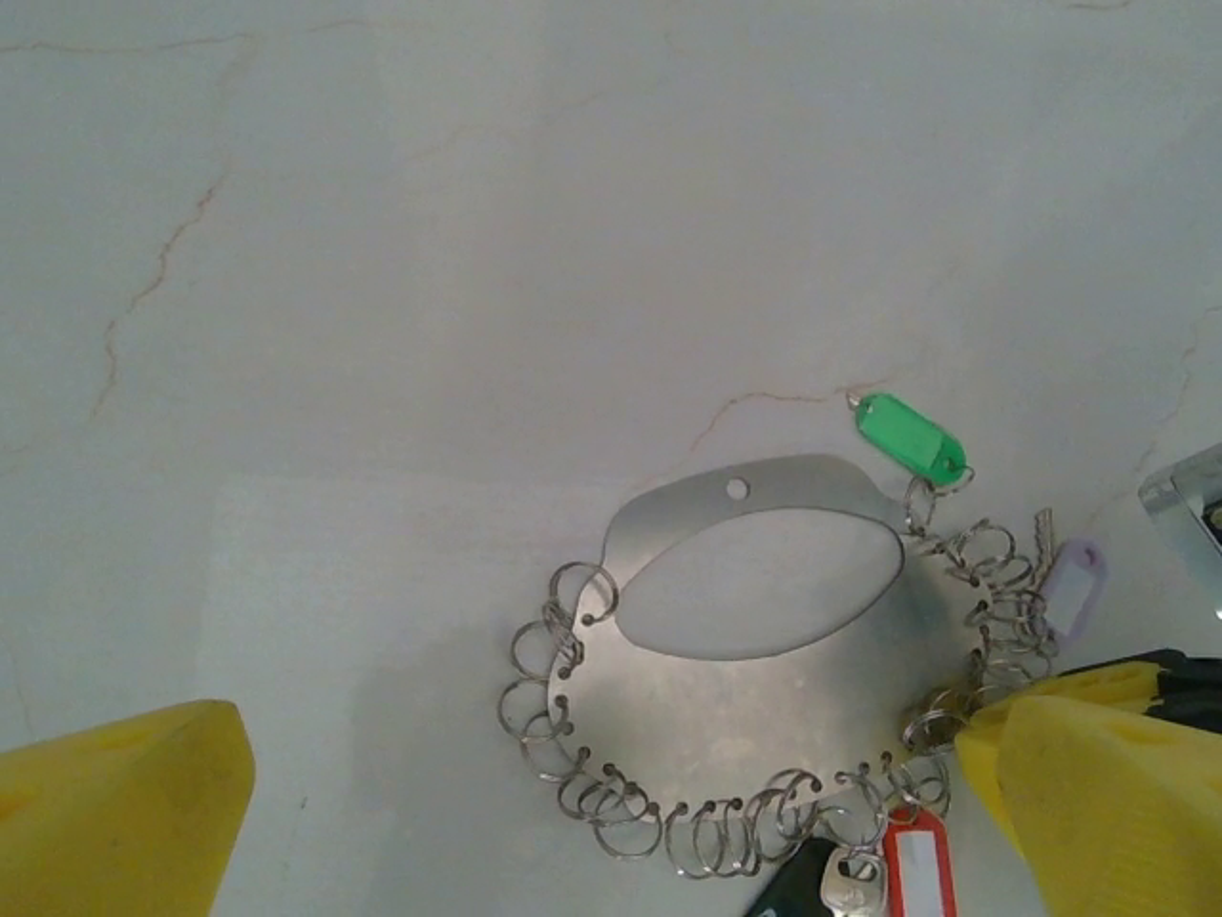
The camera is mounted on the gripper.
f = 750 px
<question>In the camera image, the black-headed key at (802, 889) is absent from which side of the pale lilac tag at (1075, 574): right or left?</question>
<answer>right</answer>
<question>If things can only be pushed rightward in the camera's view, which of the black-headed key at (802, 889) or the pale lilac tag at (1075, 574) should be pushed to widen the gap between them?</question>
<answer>the pale lilac tag</answer>
